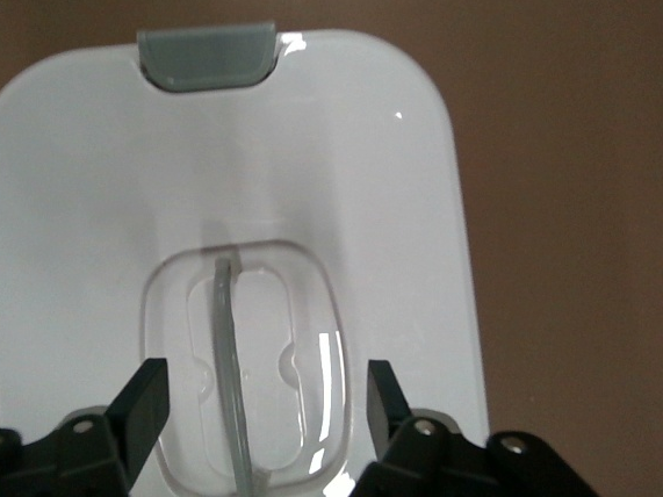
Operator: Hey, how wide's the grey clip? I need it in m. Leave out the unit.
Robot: 0.03
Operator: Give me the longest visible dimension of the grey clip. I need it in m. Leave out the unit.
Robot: 0.06
